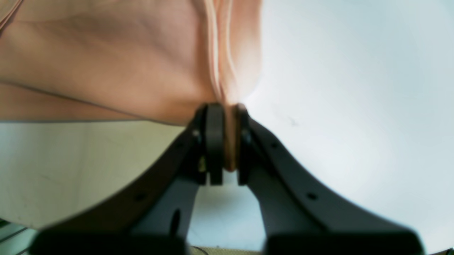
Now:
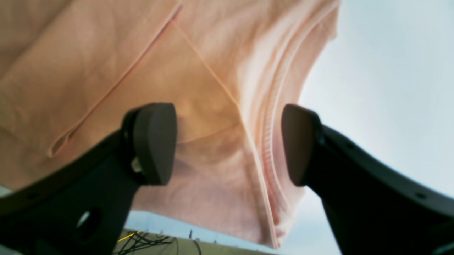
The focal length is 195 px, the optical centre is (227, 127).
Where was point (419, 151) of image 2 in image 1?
out of view
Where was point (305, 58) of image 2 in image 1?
out of view
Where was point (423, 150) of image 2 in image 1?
out of view
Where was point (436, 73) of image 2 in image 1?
out of view
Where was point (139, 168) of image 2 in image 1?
on the gripper
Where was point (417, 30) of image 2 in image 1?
out of view
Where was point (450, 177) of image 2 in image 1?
out of view
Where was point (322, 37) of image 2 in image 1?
out of view
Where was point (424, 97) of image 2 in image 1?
out of view
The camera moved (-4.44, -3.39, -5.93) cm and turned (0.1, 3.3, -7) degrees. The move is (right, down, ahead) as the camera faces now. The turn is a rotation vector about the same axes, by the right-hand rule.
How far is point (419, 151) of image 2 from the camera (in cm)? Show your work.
Match in image 1: out of view, so can't triangulate
Estimated depth ≈ 16.8 cm
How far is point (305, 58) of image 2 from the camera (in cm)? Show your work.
Match in image 1: out of view, so can't triangulate
Estimated depth ≈ 16.1 cm
